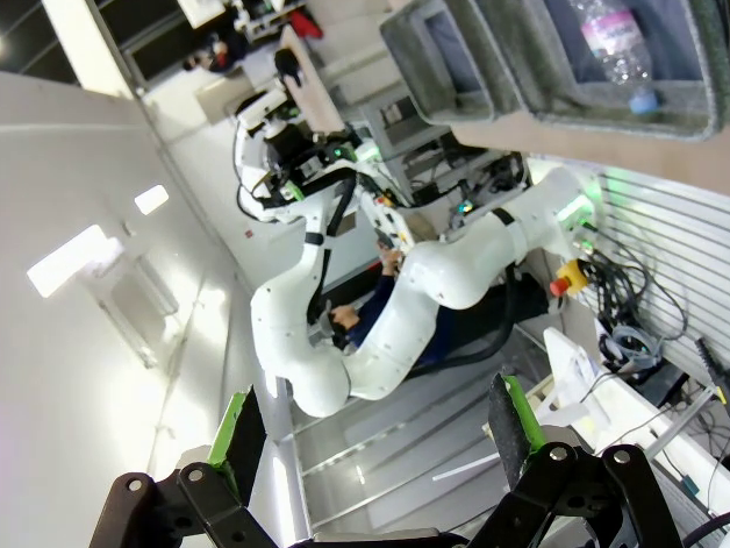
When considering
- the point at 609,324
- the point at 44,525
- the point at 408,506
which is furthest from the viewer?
the point at 408,506

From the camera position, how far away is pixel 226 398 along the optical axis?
135.57 inches

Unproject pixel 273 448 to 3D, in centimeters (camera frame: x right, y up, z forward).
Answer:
(-81.7, -156.1, 354.4)

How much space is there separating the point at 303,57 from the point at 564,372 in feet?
5.72

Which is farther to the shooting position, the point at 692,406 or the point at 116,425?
the point at 116,425

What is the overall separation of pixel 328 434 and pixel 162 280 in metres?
2.19

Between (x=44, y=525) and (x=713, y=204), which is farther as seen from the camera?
(x=44, y=525)

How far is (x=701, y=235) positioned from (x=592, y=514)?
67.1 cm

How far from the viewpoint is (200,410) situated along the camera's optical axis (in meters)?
2.88

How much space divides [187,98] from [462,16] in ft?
20.53

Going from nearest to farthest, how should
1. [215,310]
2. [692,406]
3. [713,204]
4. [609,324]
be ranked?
[713,204], [692,406], [609,324], [215,310]

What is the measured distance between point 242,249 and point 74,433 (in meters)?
5.01

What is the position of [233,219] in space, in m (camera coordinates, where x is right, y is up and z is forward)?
(-2.007, 0.837, 6.252)

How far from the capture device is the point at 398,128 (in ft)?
7.76

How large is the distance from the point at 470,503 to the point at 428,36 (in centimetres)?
332.5

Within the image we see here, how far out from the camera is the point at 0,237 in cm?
163.6

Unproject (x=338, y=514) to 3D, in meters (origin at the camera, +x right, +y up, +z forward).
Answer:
(-0.220, -2.050, 3.231)

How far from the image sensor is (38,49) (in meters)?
4.11

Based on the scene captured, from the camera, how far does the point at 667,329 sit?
2.354 ft

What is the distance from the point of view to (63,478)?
1.32 meters

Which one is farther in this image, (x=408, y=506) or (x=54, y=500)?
(x=408, y=506)

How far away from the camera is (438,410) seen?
392.5 cm

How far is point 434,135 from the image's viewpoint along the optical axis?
230.8cm
